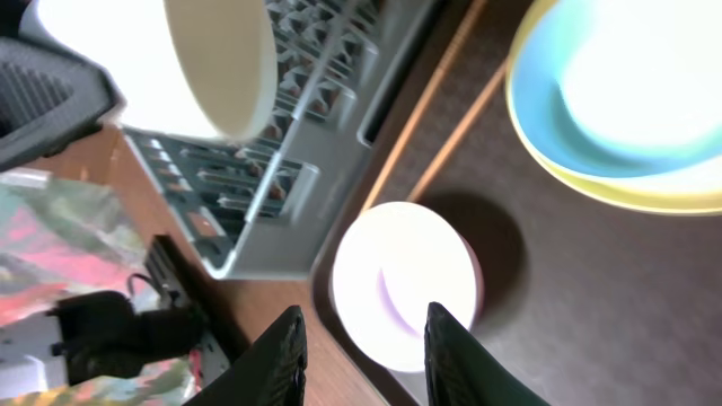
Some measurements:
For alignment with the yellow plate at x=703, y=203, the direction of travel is right.
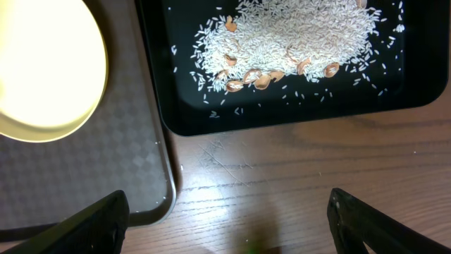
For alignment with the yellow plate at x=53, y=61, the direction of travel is left.
